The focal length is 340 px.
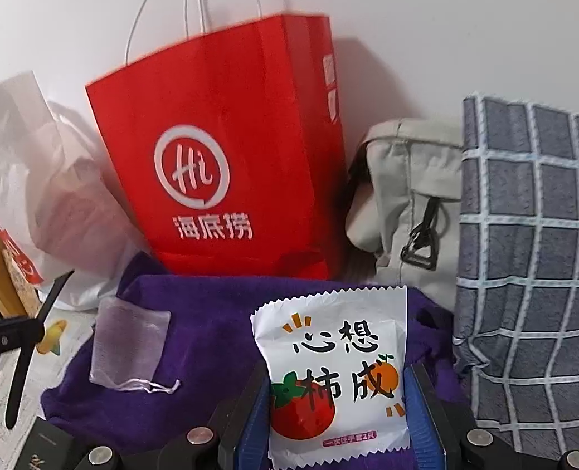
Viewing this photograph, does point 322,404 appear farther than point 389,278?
No

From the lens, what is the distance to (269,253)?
1.111ft

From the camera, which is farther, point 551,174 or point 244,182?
point 244,182

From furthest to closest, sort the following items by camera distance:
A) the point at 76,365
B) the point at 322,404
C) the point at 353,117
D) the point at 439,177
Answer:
the point at 353,117 > the point at 76,365 > the point at 439,177 > the point at 322,404

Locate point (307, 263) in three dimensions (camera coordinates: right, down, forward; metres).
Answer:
(0.018, 0.027, 0.333)

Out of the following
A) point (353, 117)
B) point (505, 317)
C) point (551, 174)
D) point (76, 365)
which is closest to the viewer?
point (551, 174)

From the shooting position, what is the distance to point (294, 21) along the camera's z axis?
23.4 centimetres

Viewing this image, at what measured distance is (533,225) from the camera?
0.181 meters

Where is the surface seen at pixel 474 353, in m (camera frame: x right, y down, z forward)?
(0.131, 0.083, 0.208)

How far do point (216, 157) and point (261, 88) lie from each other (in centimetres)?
7.5

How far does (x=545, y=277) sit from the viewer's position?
7.29 inches

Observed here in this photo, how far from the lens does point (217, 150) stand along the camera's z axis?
29.2cm

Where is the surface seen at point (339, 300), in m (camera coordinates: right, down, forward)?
(0.018, 0.024, 0.122)

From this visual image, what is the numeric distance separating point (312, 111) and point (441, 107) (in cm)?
15.2

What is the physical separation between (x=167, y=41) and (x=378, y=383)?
0.437 metres

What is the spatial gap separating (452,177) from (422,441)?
21.9cm

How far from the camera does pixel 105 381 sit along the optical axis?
0.284 metres

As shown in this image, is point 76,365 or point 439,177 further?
point 76,365

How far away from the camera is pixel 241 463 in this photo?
0.063 metres

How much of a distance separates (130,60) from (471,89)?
16.53 inches

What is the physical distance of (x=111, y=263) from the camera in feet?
1.299

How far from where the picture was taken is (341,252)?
1.169 ft

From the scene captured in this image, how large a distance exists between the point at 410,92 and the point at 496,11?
0.453 feet
